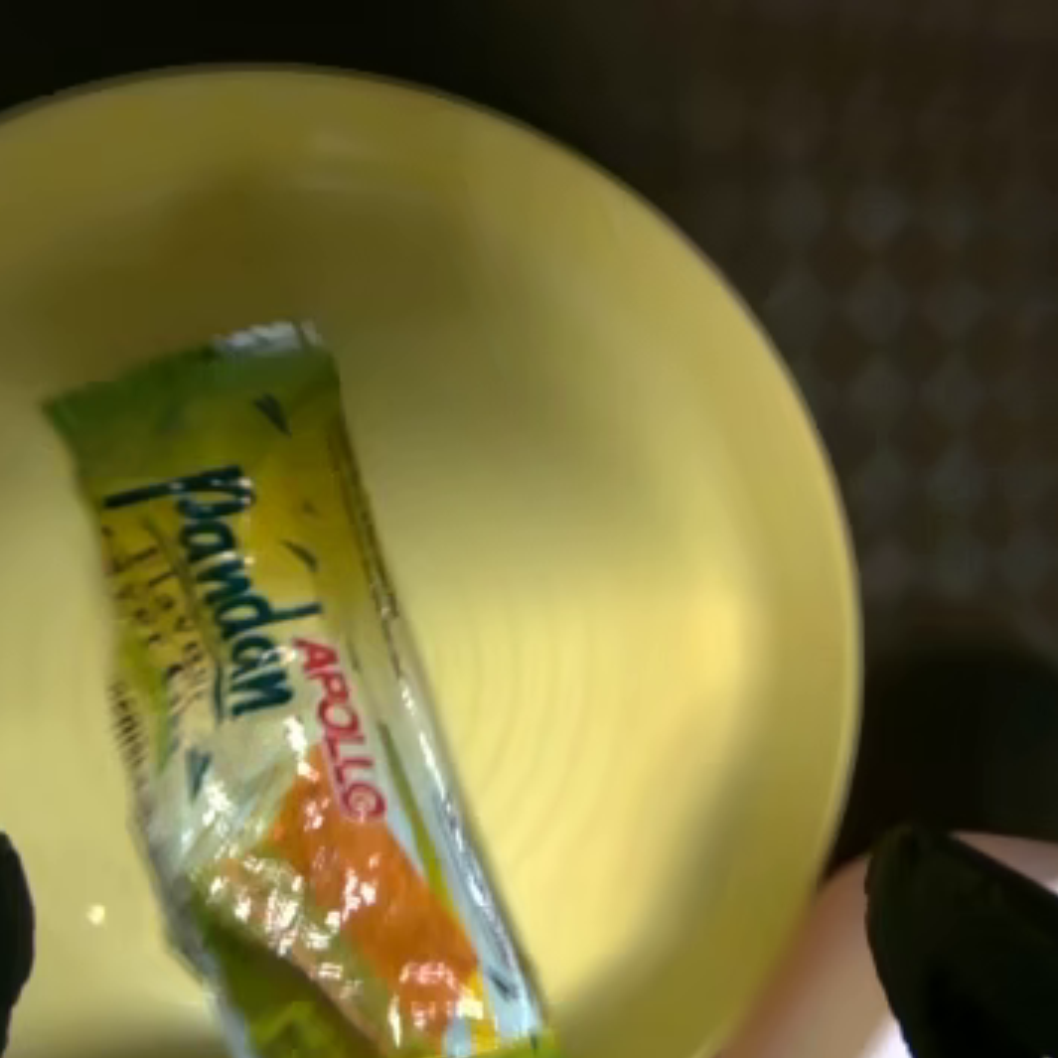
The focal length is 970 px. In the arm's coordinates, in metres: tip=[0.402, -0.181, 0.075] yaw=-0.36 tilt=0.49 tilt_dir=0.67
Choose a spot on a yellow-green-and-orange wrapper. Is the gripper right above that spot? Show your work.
Yellow-green-and-orange wrapper: at (263, 716)
Spot straight below the gripper: (330, 732)
Gap right in the image ≈ -0.011 m
Gap up in the image ≈ 0.003 m
Image right, in the arm's axes = (cos(yaw), sin(yaw)) = (cos(-0.36), sin(-0.36)) = (0.936, -0.352)
Image up, in the arm's axes = (-sin(yaw), cos(yaw)) = (0.352, 0.936)
Move = gap right · image right + gap up · image up = -0.011 · (0.936, -0.352) + 0.003 · (0.352, 0.936) = (-0.009, 0.007) m
Goal = tip + move = (0.402, -0.181) + (-0.009, 0.007) = (0.393, -0.174) m
Distance to move = √((-0.009)² + 0.007²) = 0.011 m
Lined up (within 0.02 m)? 0.011 < 0.02, so yes
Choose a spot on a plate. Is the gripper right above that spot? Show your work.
Plate: at (642, 567)
Spot straight below the gripper: (330, 732)
Gap right in the image ≈ 0.057 m
Gap up in the image ≈ 0.026 m
Image right, in the arm's axes = (cos(yaw), sin(yaw)) = (cos(-0.36), sin(-0.36)) = (0.936, -0.352)
Image up, in the arm's axes = (-sin(yaw), cos(yaw)) = (0.352, 0.936)
Move = gap right · image right + gap up · image up = 0.057 · (0.936, -0.352) + 0.026 · (0.352, 0.936) = (0.063, 0.004) m
Goal = tip + move = (0.402, -0.181) + (0.063, 0.004) = (0.465, -0.177) m
Distance to move = √(0.063² + 0.004²) = 0.063 m
Lined up (within 0.02 m)? 0.063 ≥ 0.02, so no
